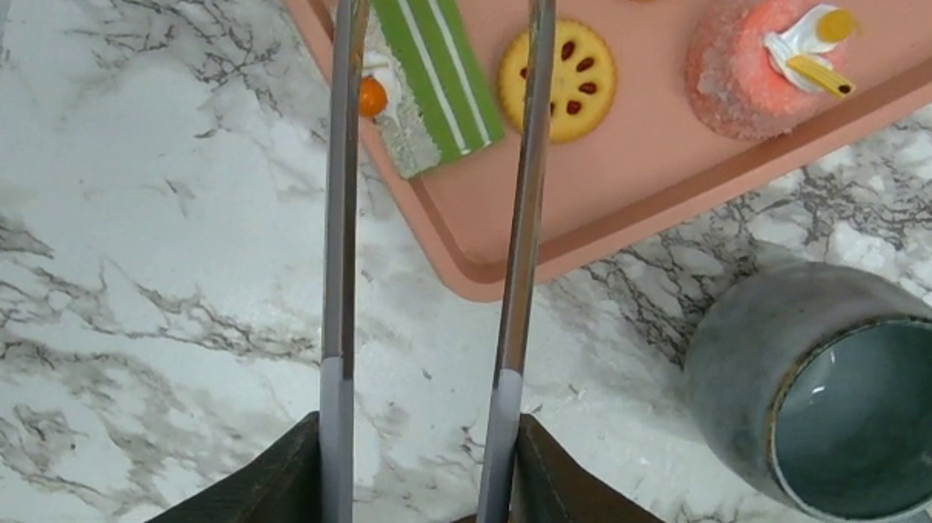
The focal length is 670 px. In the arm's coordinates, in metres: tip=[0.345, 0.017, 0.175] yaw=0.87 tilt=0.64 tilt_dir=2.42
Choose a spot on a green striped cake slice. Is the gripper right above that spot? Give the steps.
Green striped cake slice: at (434, 73)
Where the gripper would land: (428, 300)
Offset right in the picture ≈ 0.003 m
Offset up in the picture ≈ 0.091 m
Picture right, in the arm's axes = (cos(yaw), sin(yaw)) = (cos(0.87), sin(0.87)) = (0.645, 0.764)
Picture up, in the arm's axes = (-sin(yaw), cos(yaw)) = (-0.764, 0.645)
Move = offset right × picture right + offset up × picture up = 0.003 × (0.645, 0.764) + 0.091 × (-0.764, 0.645) = (-0.068, 0.061) m
Target = tip + move = (0.345, 0.017) + (-0.068, 0.061) = (0.277, 0.078) m
Distance to move = √((-0.068)² + 0.061²) = 0.091 m
Lined up (within 0.02 m)? 0.091 ≥ 0.02, so no
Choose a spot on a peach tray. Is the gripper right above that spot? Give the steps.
Peach tray: at (657, 180)
Where the gripper would land: (428, 300)
Offset right in the picture ≈ 0.095 m
Offset up in the picture ≈ 0.054 m
Picture right, in the arm's axes = (cos(yaw), sin(yaw)) = (cos(0.87), sin(0.87)) = (0.645, 0.764)
Picture up, in the arm's axes = (-sin(yaw), cos(yaw)) = (-0.764, 0.645)
Move = offset right × picture right + offset up × picture up = 0.095 × (0.645, 0.764) + 0.054 × (-0.764, 0.645) = (0.020, 0.107) m
Target = tip + move = (0.345, 0.017) + (0.020, 0.107) = (0.365, 0.124) m
Distance to move = √(0.020² + 0.107²) = 0.109 m
Lined up (within 0.02 m)? 0.109 ≥ 0.02, so no
